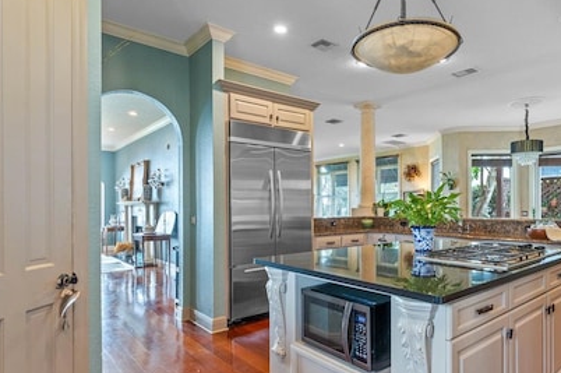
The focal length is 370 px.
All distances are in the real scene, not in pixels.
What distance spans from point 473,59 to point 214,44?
2.89 metres

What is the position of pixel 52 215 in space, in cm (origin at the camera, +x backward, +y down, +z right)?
(-193, 15, -103)

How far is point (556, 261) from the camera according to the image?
1.89 meters

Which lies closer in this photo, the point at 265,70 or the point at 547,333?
the point at 547,333

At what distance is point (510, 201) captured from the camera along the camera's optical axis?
7.47 m

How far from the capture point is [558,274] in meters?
1.98

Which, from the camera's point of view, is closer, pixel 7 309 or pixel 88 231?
pixel 7 309

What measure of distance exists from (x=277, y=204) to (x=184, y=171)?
1034 millimetres

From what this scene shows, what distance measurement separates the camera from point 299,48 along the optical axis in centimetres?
411

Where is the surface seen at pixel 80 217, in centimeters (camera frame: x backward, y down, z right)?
(-206, 16, -98)

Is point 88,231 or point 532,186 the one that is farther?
point 532,186

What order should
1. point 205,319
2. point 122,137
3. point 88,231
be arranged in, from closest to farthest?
point 88,231
point 205,319
point 122,137

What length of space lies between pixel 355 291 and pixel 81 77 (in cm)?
178

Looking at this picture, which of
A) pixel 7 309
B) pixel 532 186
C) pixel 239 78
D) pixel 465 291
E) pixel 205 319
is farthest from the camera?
pixel 532 186

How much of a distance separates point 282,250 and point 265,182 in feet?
2.57

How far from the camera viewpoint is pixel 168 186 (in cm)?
801

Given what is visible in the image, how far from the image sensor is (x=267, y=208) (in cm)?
408

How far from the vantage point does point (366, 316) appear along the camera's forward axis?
63.7 inches

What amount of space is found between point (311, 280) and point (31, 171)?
55.4 inches

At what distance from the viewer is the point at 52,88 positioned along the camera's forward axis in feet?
6.49

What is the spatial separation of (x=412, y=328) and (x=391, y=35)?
1.49 metres

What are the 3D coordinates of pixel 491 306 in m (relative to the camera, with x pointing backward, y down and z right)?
(-1.46, 0.53, 0.93)

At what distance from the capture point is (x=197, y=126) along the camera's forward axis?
414 centimetres
